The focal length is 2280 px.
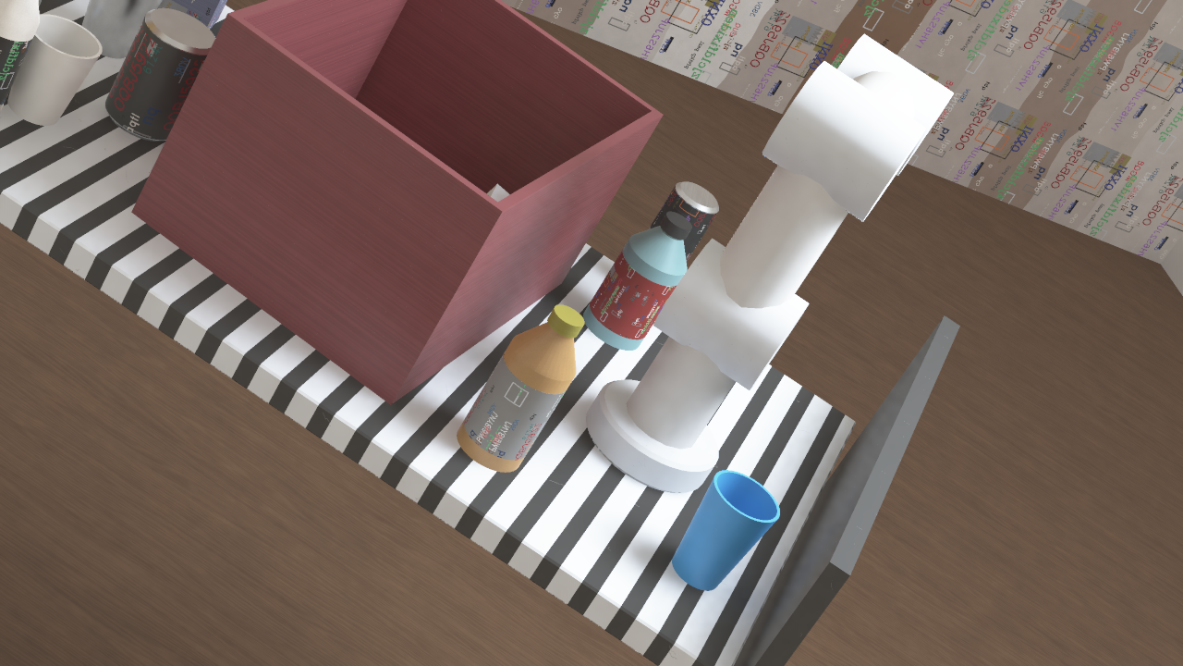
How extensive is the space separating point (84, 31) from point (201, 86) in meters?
0.185

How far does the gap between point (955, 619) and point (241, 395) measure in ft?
4.399

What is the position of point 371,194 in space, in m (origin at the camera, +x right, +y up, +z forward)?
(-0.191, 0.120, 1.975)

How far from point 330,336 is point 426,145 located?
0.408 metres

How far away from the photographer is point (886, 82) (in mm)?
2183

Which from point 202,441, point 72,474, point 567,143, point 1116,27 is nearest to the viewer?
point 567,143

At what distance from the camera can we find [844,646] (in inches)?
146.16

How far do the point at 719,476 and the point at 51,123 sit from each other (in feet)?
2.312

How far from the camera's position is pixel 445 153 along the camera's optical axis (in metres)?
2.379

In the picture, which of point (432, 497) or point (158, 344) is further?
point (158, 344)

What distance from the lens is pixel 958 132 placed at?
567.3cm

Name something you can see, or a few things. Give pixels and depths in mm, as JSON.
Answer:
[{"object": "bottle", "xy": [522, 392], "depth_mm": 1988}]

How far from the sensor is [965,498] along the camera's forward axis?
436.3 centimetres

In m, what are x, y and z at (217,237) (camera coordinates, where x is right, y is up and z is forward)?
(-0.336, 0.086, 2.047)

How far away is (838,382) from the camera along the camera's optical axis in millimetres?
4494

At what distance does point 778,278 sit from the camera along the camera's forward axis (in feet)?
6.732

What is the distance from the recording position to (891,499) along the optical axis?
420.8cm

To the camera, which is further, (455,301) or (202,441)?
(202,441)
